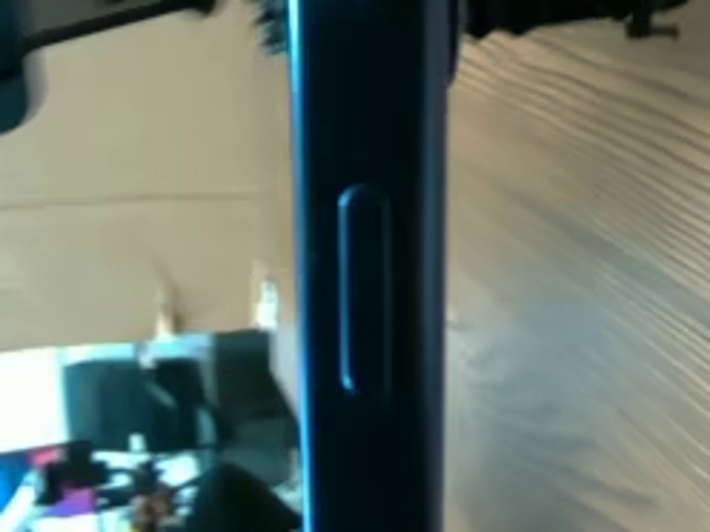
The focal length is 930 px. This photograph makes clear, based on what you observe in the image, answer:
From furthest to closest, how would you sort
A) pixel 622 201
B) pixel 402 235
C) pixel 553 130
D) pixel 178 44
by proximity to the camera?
1. pixel 178 44
2. pixel 553 130
3. pixel 622 201
4. pixel 402 235

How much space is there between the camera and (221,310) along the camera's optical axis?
98.6cm

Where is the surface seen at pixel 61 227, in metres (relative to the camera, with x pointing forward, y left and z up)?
(0.910, 0.281, 0.037)

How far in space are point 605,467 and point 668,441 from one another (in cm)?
4.8

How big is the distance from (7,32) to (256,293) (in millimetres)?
862

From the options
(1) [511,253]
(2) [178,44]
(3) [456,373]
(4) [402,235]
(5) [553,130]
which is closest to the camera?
(4) [402,235]

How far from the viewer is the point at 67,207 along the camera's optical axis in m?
0.905

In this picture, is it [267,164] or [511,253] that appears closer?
[511,253]

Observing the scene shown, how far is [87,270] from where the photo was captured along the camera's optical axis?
0.930m

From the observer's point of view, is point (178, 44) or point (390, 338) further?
point (178, 44)

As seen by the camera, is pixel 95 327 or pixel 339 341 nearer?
pixel 339 341

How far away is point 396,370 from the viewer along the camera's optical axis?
6.0cm

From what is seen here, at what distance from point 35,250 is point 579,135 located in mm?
670

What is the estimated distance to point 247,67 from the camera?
36.03 inches

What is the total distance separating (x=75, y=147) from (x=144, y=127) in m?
0.066

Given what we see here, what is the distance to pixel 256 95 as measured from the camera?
36.28 inches

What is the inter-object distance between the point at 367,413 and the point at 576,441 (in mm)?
357

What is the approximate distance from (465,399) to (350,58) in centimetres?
46.0

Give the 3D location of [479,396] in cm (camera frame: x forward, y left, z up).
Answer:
(48.7, -6.6, -6.8)

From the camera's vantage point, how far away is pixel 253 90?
0.920 metres

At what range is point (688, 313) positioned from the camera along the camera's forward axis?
0.317 meters

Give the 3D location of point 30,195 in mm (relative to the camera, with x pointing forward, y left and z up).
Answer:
(892, 305, 66)

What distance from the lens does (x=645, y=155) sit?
33.1 centimetres
